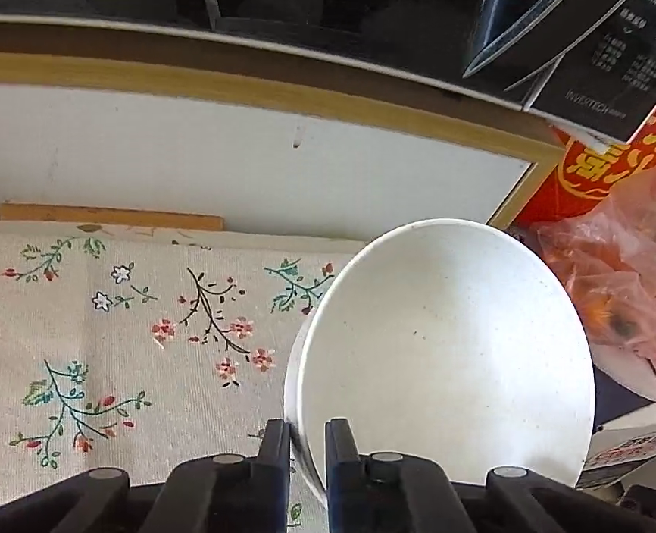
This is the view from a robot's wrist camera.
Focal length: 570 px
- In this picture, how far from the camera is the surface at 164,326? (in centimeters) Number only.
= 23.6
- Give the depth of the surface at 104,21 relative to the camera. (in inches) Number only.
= 6.3
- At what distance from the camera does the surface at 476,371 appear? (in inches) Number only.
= 7.6
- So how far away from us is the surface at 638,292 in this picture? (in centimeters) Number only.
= 42.6
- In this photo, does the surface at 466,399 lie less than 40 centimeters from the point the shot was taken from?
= yep
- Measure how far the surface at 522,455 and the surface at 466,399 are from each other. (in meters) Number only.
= 0.029
